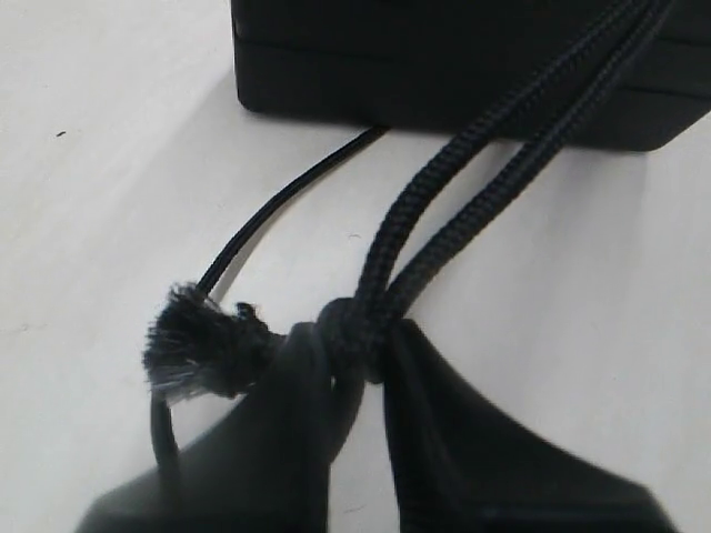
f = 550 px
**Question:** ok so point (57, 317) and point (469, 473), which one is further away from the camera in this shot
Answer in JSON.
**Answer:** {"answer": "point (57, 317)"}

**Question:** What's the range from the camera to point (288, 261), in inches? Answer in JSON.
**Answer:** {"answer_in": 12.1}

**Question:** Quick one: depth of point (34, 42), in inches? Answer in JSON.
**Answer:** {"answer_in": 13.0}

